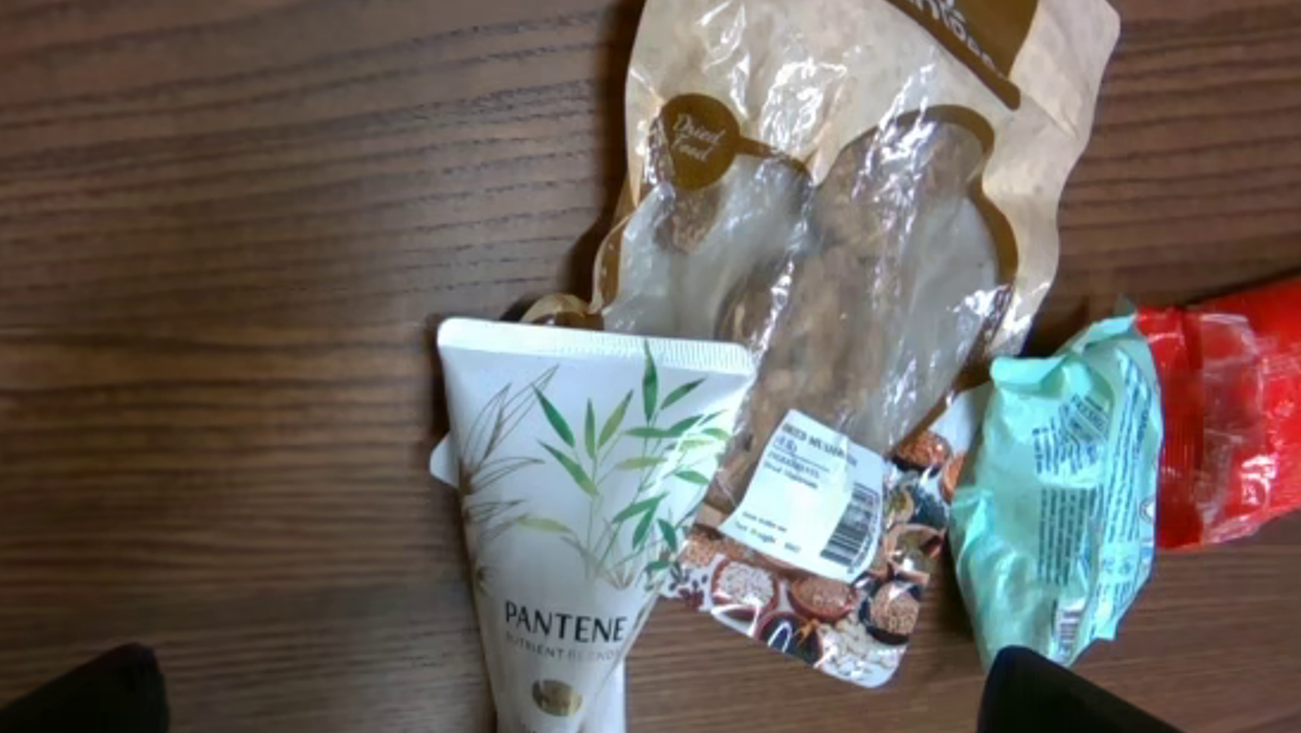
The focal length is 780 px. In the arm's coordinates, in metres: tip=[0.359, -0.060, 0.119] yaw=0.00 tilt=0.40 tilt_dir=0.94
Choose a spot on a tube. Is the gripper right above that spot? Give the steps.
Tube: at (591, 412)
Where the gripper would land: (455, 486)
Offset right in the image ≈ 0.034 m
Offset up in the image ≈ 0.020 m
Image right, in the arm's axes = (cos(yaw), sin(yaw)) = (cos(0.00), sin(0.00)) = (1.000, 0.000)
Image up, in the arm's axes = (-sin(yaw), cos(yaw)) = (0.000, 1.000)
Move = offset right × image right + offset up × image up = 0.034 × (1.000, 0.000) + 0.020 × (0.000, 1.000) = (0.034, 0.020) m
Goal = tip + move = (0.359, -0.060) + (0.034, 0.020) = (0.393, -0.040) m
Distance to move = √(0.034² + 0.020²) = 0.039 m
Lined up (within 0.02 m)? 0.039 ≥ 0.02, so no
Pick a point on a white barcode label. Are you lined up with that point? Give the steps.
White barcode label: at (807, 520)
Where the gripper would land: (455, 486)
Offset right in the image ≈ 0.098 m
Offset up in the image ≈ -0.012 m
Image right, in the arm's axes = (cos(yaw), sin(yaw)) = (cos(0.00), sin(0.00)) = (1.000, 0.000)
Image up, in the arm's axes = (-sin(yaw), cos(yaw)) = (0.000, 1.000)
Move = offset right × image right + offset up × image up = 0.098 × (1.000, 0.000) + (-0.012) × (0.000, 1.000) = (0.098, -0.012) m
Goal = tip + move = (0.359, -0.060) + (0.098, -0.012) = (0.457, -0.072) m
Distance to move = √(0.098² + (-0.012)²) = 0.099 m
Lined up (within 0.02 m)? 0.099 ≥ 0.02, so no
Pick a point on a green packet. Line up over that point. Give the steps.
Green packet: at (1050, 534)
Where the gripper would land: (455, 486)
Offset right in the image ≈ 0.183 m
Offset up in the image ≈ -0.021 m
Image right, in the arm's axes = (cos(yaw), sin(yaw)) = (cos(0.00), sin(0.00)) = (1.000, 0.000)
Image up, in the arm's axes = (-sin(yaw), cos(yaw)) = (0.000, 1.000)
Move = offset right × image right + offset up × image up = 0.183 × (1.000, 0.000) + (-0.021) × (0.000, 1.000) = (0.183, -0.021) m
Goal = tip + move = (0.359, -0.060) + (0.183, -0.021) = (0.542, -0.081) m
Distance to move = √(0.183² + (-0.021)²) = 0.184 m
Already lined up (within 0.02 m)? 0.184 ≥ 0.02, so no
